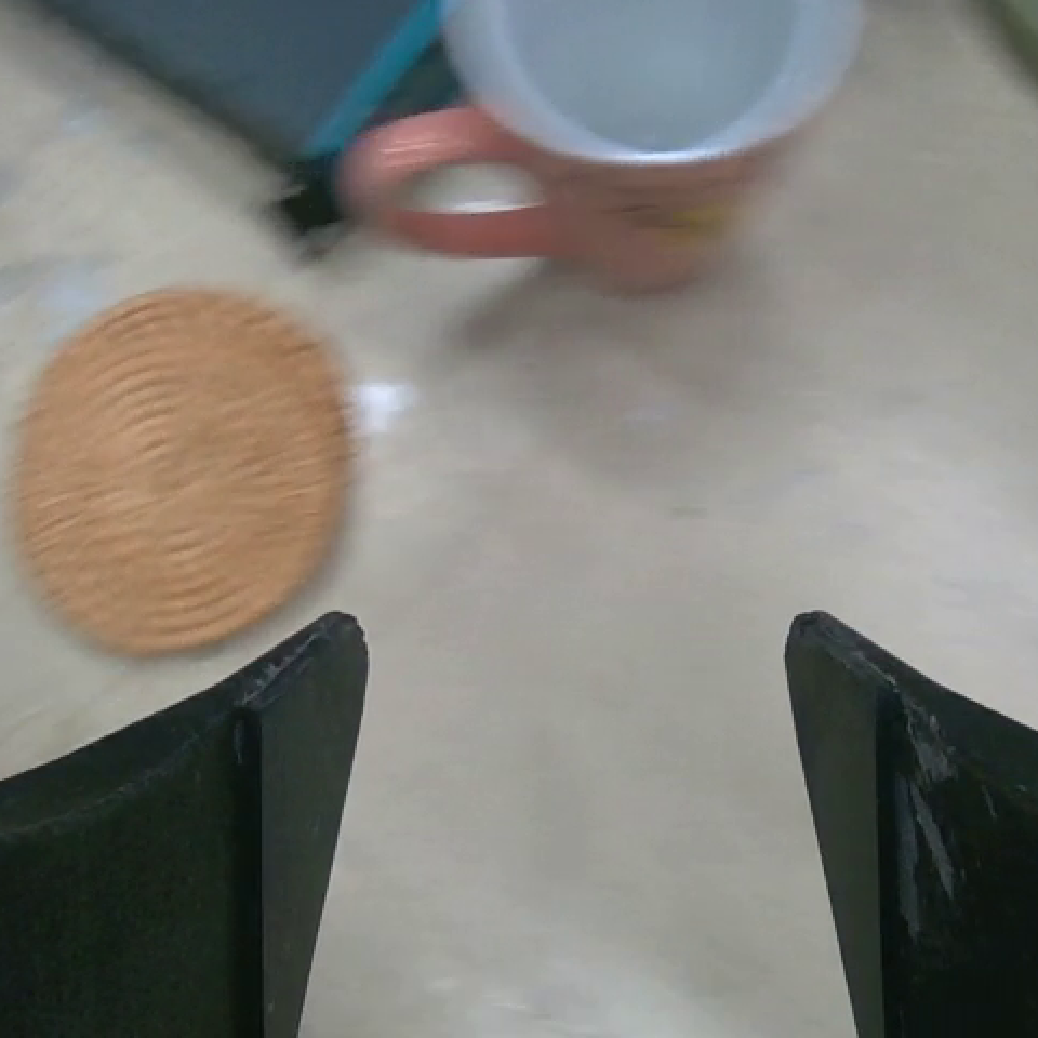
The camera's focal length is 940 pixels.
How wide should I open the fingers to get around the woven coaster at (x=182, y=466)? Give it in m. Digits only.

0.106

